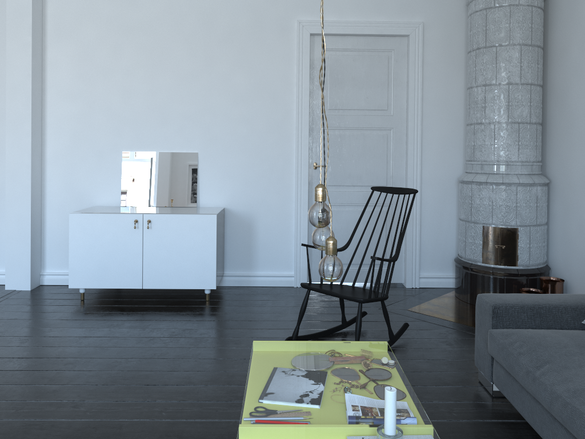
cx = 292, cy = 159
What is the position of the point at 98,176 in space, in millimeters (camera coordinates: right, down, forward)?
(-1795, 156, 4656)

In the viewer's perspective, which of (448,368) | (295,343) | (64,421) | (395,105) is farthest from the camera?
(295,343)

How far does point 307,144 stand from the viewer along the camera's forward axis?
4.65 meters

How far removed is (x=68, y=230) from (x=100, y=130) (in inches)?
38.5

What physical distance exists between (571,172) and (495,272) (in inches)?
38.2

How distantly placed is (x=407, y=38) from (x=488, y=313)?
9.47 feet

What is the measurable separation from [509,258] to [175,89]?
323cm

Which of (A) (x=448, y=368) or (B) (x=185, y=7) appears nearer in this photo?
(A) (x=448, y=368)

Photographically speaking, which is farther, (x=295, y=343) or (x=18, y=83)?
(x=295, y=343)

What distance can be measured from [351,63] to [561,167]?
200 centimetres

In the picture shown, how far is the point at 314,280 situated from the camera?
4.75 meters

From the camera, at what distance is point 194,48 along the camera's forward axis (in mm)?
4657

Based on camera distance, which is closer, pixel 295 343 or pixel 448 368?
pixel 448 368

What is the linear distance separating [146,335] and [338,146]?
92.7 inches

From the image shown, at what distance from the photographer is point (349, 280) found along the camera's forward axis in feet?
15.6

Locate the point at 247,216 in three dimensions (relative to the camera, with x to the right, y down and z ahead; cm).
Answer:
(-42, 53, 468)

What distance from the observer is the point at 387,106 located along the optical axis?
187 inches

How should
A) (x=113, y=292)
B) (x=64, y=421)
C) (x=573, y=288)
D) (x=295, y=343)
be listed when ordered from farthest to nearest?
(x=295, y=343) > (x=113, y=292) > (x=573, y=288) > (x=64, y=421)

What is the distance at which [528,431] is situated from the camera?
2.27 metres

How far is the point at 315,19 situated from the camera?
184 inches

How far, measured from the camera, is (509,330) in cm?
250

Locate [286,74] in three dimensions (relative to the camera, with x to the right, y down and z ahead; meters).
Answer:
(-0.06, -0.79, 4.67)

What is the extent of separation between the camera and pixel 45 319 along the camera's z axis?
3706mm
